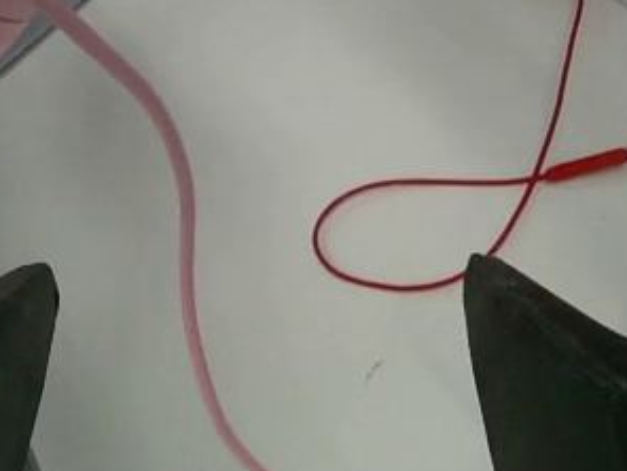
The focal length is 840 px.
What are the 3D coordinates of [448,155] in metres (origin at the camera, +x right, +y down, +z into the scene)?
(0.075, -0.045, 0.468)

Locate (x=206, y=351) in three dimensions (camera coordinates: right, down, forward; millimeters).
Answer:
(-61, 64, 477)

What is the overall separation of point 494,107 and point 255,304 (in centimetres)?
17.4

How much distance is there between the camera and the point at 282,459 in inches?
16.85

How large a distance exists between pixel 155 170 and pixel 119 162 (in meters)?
0.036

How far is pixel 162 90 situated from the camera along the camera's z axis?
23.47 inches

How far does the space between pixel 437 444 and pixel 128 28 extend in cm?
41.3

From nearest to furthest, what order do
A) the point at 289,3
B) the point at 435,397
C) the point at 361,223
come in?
the point at 435,397, the point at 361,223, the point at 289,3

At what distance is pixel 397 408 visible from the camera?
415mm

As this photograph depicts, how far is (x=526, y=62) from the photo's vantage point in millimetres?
475

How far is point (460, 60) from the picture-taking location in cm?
49.5

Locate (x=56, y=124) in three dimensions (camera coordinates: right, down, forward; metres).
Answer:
(-0.197, -0.085, 0.630)

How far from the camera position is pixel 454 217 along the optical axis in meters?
0.449

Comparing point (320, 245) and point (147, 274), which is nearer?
point (320, 245)

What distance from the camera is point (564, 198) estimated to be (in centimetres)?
42.7

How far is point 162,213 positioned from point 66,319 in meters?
0.090

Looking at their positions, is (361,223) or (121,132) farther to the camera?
(121,132)

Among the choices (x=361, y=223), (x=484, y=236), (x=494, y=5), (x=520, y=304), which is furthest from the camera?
(x=494, y=5)

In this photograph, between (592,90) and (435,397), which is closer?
(435,397)

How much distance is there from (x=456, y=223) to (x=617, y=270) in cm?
8.5

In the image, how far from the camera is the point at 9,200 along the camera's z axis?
0.611m

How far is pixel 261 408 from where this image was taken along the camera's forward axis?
1.462ft

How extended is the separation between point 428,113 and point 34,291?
0.375 m
